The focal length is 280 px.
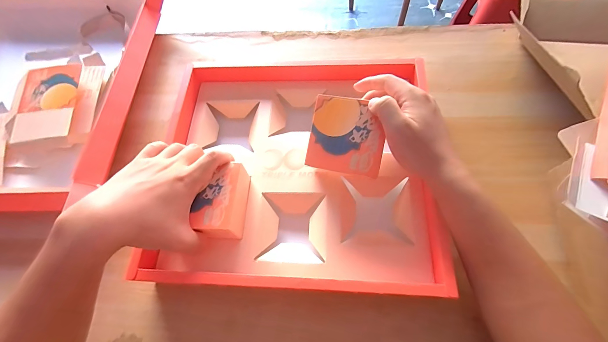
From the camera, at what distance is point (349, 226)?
1.168 feet

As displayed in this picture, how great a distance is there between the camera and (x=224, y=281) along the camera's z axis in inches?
12.68

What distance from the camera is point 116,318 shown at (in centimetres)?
36.8

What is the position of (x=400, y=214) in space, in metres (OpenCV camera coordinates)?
(0.123, 0.056, 0.364)

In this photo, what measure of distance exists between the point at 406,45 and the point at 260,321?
49.8 cm

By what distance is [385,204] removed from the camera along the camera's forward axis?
0.375 metres

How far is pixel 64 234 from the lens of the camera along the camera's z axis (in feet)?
0.840

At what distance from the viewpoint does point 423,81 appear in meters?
0.407

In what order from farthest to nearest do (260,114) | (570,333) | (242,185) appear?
(260,114) > (242,185) > (570,333)

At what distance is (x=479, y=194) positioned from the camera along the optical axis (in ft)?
0.895

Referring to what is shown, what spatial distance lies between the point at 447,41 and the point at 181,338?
605 millimetres

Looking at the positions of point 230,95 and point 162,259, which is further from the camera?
point 230,95

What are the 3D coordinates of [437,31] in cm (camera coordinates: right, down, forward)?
(24.0, -25.1, 51.0)

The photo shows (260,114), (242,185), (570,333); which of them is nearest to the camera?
(570,333)

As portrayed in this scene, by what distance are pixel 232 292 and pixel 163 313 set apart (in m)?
0.093

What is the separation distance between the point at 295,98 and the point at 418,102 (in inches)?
8.51

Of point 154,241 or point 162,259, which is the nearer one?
point 154,241

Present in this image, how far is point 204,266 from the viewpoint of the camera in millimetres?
351

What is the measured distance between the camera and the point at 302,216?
1.239ft

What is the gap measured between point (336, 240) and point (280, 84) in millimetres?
267

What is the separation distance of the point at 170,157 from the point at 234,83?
0.600ft

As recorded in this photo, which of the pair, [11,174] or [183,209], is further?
[11,174]

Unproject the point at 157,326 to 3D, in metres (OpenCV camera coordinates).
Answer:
(-0.184, 0.196, 0.358)
